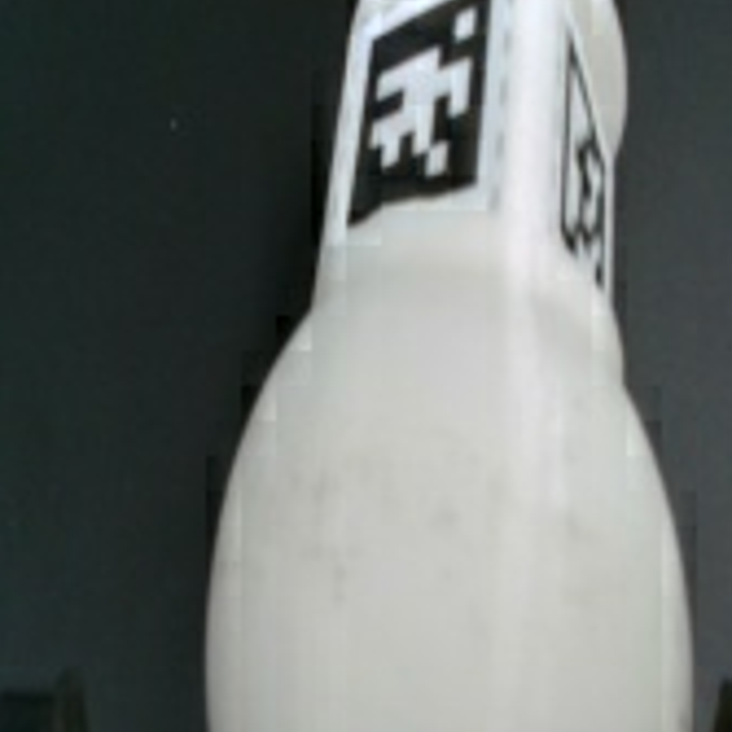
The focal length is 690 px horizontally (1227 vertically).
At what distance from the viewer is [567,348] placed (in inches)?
3.04

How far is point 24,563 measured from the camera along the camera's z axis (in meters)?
0.123

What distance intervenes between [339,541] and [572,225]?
0.138 ft

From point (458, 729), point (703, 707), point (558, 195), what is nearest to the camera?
point (458, 729)

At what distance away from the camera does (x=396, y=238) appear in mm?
86

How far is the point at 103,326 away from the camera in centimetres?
13.1

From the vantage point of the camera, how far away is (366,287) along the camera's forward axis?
0.272 feet

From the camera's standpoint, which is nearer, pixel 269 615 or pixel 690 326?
pixel 269 615

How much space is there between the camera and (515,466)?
0.068 m

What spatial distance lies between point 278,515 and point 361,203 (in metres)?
0.032

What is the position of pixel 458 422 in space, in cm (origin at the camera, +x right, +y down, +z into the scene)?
(0.9, 0.3, 6.9)

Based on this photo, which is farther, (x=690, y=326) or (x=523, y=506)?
(x=690, y=326)

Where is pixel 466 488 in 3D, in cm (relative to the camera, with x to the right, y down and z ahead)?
(1.0, 0.7, 6.7)

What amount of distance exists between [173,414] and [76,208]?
3.1 centimetres

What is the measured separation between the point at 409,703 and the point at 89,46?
11.3 cm

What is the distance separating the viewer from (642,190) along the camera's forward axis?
0.454ft

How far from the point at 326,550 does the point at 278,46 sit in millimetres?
90

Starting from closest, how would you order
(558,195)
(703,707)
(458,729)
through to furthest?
(458,729)
(558,195)
(703,707)

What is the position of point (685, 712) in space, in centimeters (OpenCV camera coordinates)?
(3.5, 2.1, 7.6)

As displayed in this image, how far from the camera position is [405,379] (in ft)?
0.237

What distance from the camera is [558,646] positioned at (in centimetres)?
6.5

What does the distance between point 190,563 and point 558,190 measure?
74 millimetres
